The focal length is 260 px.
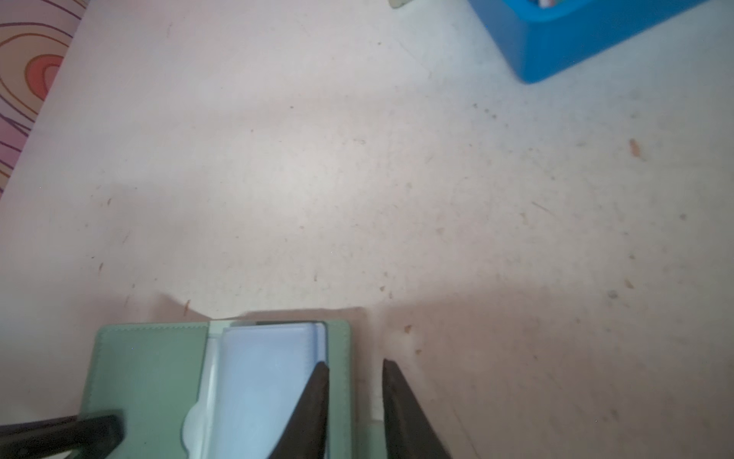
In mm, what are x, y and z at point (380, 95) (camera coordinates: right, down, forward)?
(17, -76, 155)

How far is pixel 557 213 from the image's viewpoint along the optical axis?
105 mm

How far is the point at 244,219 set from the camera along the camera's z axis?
0.563ft

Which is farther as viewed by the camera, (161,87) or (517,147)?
(161,87)

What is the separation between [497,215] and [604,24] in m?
0.075

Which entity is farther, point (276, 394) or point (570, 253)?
point (276, 394)

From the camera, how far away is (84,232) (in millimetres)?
252

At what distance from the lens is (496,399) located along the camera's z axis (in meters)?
0.097

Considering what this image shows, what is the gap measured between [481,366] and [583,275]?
50mm

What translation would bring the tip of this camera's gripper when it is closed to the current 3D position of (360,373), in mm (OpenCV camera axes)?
(5, 12, 23)

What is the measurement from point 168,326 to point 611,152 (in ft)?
0.750

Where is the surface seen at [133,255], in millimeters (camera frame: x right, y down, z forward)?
(-178, 20, 210)

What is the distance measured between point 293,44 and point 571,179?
204mm

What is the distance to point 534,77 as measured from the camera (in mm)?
117

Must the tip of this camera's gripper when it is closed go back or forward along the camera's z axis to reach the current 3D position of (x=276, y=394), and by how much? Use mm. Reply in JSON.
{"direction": "forward", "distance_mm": 26}

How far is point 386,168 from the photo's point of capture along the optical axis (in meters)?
0.140

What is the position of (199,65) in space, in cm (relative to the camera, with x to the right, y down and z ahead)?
(-14.8, -14.9, 25.1)

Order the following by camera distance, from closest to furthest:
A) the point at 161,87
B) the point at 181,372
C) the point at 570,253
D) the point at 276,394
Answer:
1. the point at 570,253
2. the point at 276,394
3. the point at 181,372
4. the point at 161,87

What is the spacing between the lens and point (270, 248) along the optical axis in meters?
0.157

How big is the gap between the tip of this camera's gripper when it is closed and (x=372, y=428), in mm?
34

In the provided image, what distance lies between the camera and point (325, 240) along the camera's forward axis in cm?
14.3

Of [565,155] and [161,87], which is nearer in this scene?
[565,155]

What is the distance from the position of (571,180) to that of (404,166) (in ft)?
0.233

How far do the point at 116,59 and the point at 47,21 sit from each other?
0.283 m

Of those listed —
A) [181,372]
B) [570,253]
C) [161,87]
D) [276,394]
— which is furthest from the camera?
[161,87]

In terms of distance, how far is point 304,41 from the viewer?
19.7cm

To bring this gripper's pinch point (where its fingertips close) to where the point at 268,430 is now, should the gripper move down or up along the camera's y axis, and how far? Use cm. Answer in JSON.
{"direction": "down", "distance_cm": 3.7}
